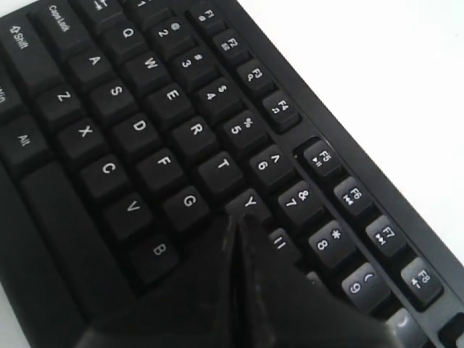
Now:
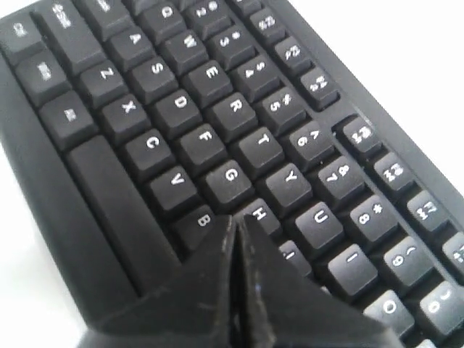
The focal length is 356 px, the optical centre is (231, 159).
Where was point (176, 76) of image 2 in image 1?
[135, 99]
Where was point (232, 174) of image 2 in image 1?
[190, 200]
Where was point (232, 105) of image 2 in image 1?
[192, 128]
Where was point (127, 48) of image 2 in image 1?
[86, 69]
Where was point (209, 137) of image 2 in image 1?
[167, 162]
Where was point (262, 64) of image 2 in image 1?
[224, 87]
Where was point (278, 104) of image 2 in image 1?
[239, 128]
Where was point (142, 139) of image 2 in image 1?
[98, 165]
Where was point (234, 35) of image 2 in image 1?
[196, 57]
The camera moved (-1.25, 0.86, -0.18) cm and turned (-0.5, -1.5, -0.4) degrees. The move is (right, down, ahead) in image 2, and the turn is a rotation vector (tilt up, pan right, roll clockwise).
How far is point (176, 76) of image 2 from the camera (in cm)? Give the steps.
In image 1: (135, 99)
Lens distortion: small
With the camera's turn undone = (135, 99) rotated by (0.5, 1.5, 0.4) degrees = (145, 96)
Shift in x = 145 - 176 = -31 px
Pixels from centre = 145 - 231 = -86 px
Depth = (focal length * move right - pixels from centre * move ahead) / shift = (356 * (-1.25) - (-86) * (-0.18)) / (-31) = (-445 - 15.48) / (-31) = -460.48 / (-31) = 14.9 cm
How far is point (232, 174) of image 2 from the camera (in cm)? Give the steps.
In image 1: (190, 200)
Lens distortion: small
With the camera's turn undone = (190, 200) rotated by (0.5, 1.5, 0.4) degrees = (199, 196)
Shift in x = 199 - 232 = -33 px
Pixels from centre = 199 - 231 = -32 px
Depth = (focal length * move right - pixels from centre * move ahead) / shift = (356 * (-1.25) - (-32) * (-0.18)) / (-33) = (-445 - 5.76) / (-33) = -450.76 / (-33) = 13.7 cm
